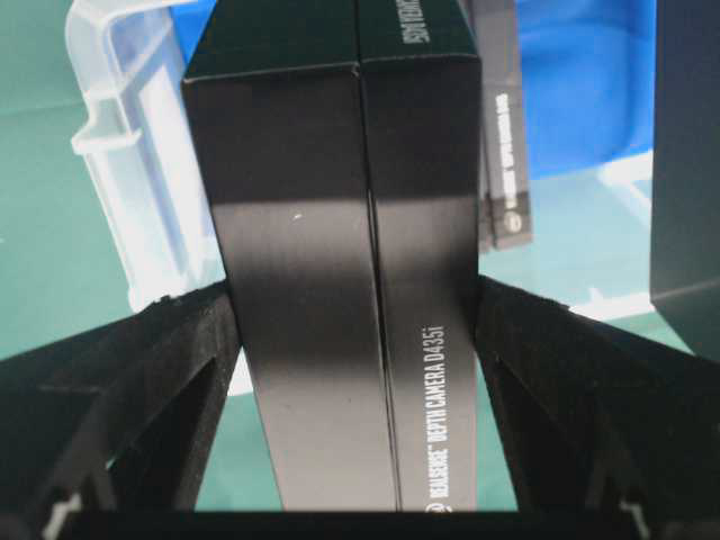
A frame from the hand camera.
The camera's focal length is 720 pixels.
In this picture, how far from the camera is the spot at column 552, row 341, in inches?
Estimated at 4.5 in.
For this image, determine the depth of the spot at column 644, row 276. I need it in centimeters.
38.9 cm from the camera.
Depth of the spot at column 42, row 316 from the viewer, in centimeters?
Around 49.5 cm.
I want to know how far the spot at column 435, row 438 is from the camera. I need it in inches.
Approximately 6.7 in.
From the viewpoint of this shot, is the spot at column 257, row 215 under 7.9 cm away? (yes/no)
No.
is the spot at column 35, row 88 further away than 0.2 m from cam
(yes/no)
Yes.
